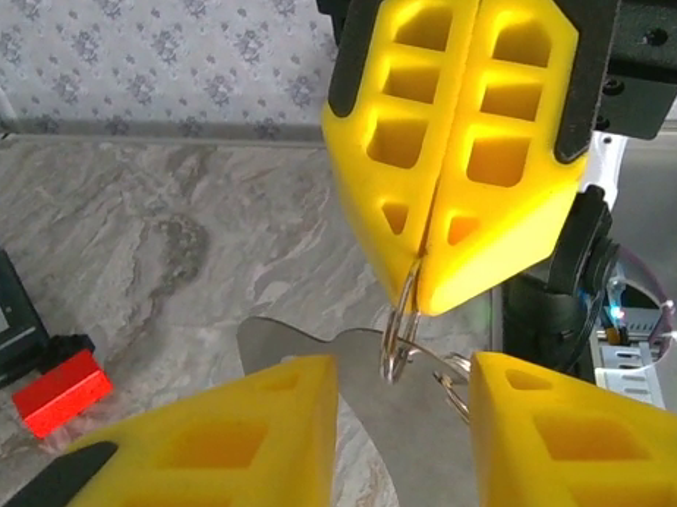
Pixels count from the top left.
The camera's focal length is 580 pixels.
Prompt: How far does the hand have to reach forward to get level with the small red block seen at (78, 383)?
[A] 19 in
[B] 36 in
[C] 10 in
[D] 68 in
Response: [C]

Prompt: L/R offset to the small red block seen at (78, 383) from the tips?
[A] left: 10 in
[B] right: 10 in
Response: [A]

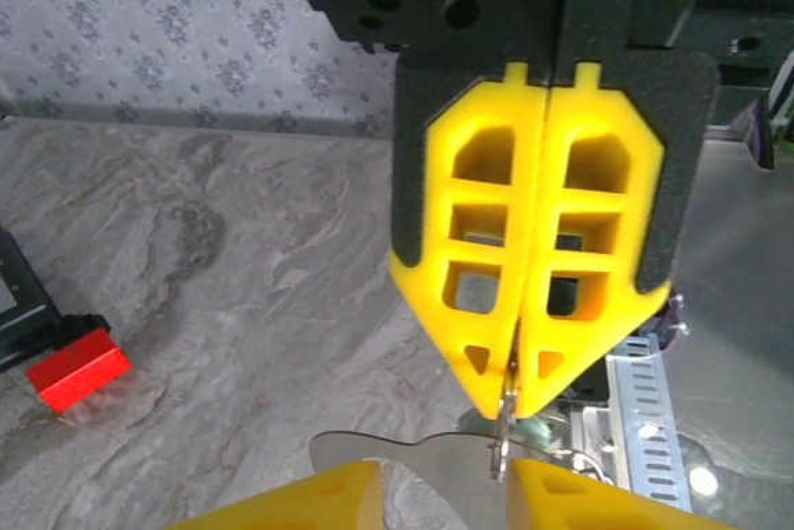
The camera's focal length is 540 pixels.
Prompt: How far does the hand have to reach forward to get level with the small red block seen at (90, 362)?
[A] 16 in
[B] 25 in
[C] 11 in
[D] 7 in
Response: [C]

Prompt: L/R offset to the small red block seen at (90, 362) from the tips?
[A] right: 11 in
[B] left: 11 in
Response: [B]

